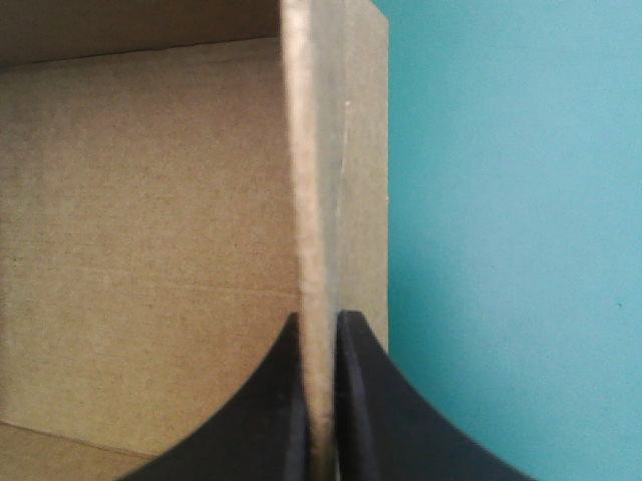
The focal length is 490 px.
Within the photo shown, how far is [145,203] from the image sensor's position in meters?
0.18

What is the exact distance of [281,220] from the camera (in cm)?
16.7

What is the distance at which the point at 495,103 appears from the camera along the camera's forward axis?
1.140 feet

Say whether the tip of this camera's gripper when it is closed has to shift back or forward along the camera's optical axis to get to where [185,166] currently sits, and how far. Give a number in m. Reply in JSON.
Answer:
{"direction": "forward", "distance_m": 0.049}

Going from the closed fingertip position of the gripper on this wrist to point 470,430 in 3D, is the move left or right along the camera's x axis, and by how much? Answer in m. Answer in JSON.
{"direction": "right", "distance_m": 0.085}

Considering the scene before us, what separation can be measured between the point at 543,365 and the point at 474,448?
0.25 meters

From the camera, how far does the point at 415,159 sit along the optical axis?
352 millimetres

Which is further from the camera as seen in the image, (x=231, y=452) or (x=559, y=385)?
(x=559, y=385)

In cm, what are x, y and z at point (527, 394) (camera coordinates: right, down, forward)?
(11.7, 10.0, 28.2)

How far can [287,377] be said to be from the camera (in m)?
0.09

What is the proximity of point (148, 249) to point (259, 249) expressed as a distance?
4.2 centimetres

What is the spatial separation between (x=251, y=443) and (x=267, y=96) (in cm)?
11.9

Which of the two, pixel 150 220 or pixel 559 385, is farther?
pixel 559 385

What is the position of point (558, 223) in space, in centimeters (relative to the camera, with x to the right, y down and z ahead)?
(14.7, 0.4, 30.8)

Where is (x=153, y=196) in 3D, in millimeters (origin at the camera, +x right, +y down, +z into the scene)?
(-59, -7, 177)

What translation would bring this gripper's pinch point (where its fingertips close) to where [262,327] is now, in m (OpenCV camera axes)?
(-0.022, 0.006, 0.052)

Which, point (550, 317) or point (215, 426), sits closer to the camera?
point (215, 426)

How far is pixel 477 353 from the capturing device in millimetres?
297

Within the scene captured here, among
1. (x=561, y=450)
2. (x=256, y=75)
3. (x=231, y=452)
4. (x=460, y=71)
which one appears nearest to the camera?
(x=231, y=452)

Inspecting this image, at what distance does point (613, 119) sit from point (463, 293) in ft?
0.48

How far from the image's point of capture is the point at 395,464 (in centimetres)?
6.3

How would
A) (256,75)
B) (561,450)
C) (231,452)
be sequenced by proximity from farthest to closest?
(561,450) → (256,75) → (231,452)

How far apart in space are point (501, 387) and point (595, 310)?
69mm

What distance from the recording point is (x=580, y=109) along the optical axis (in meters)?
0.33

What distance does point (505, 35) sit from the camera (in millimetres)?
363

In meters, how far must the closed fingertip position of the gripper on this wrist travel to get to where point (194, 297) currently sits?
0.07

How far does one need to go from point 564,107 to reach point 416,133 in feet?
0.32
